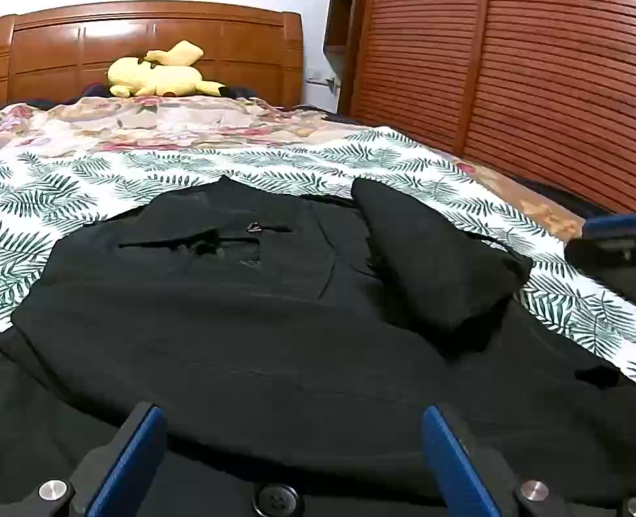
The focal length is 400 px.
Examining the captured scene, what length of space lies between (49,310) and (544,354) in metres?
0.356

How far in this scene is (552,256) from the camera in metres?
0.502

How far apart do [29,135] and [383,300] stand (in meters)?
1.147

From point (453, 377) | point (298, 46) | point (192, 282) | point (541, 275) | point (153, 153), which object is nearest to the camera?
point (453, 377)

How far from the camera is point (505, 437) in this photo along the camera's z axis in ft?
0.617

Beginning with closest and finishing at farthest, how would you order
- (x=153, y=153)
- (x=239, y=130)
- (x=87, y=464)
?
(x=87, y=464) → (x=153, y=153) → (x=239, y=130)

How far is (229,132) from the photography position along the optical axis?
107.2cm

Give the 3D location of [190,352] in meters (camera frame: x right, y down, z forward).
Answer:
(-0.076, 0.055, 0.226)

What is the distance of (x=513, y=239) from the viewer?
538 millimetres

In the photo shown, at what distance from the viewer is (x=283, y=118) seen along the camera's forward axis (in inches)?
52.49

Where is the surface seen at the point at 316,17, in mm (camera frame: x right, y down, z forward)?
(9, -1172, 1702)

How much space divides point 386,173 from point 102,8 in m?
1.396

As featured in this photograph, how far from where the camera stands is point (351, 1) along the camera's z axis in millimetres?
1543

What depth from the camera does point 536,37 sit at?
2.560 ft

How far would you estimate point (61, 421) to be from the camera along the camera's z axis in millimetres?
162

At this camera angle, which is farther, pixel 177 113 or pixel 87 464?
pixel 177 113

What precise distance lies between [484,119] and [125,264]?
3.227 feet

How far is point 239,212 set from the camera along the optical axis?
44.1 cm

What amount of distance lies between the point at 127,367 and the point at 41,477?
8.0 centimetres

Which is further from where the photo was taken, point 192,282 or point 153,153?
point 153,153

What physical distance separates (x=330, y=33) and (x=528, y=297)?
5.705 feet

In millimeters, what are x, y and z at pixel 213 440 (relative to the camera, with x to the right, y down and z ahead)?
(-48, 84, 169)

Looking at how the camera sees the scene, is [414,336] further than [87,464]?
Yes
